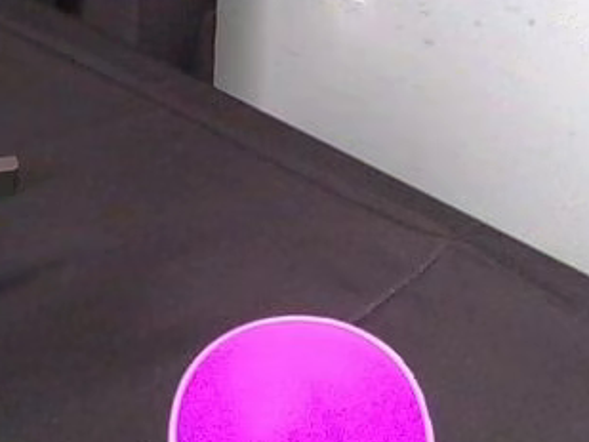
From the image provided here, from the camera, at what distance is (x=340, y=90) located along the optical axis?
0.909m

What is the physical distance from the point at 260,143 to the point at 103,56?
20.3 cm

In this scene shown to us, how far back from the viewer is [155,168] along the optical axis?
52.3cm

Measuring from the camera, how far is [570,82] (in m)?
0.706

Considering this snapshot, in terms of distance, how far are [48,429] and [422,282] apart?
0.743 feet

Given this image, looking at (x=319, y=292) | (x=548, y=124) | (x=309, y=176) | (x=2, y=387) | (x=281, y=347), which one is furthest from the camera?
(x=548, y=124)

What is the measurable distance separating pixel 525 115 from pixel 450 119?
8.7cm

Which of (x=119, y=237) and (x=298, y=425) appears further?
(x=119, y=237)

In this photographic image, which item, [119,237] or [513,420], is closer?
[513,420]

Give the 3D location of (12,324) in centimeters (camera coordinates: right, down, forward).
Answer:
(-14.8, 5.5, 38.4)

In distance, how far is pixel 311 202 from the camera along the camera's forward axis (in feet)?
1.662

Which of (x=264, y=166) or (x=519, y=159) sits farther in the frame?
(x=519, y=159)

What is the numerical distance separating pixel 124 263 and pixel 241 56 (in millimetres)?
624

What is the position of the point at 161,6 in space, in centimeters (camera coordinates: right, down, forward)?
(-15.1, -24.1, 84.2)

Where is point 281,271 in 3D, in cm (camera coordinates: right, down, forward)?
(-0.8, 3.0, 44.3)

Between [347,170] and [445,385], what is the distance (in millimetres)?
206

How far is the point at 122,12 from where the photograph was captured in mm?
865

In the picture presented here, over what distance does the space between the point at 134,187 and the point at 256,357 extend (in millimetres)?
338

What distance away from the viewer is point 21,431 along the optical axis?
1.077 feet

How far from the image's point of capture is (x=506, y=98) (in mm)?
759

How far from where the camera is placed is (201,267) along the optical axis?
43.7 cm

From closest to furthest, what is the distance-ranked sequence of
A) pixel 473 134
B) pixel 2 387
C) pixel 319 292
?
1. pixel 2 387
2. pixel 319 292
3. pixel 473 134

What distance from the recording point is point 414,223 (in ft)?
1.625
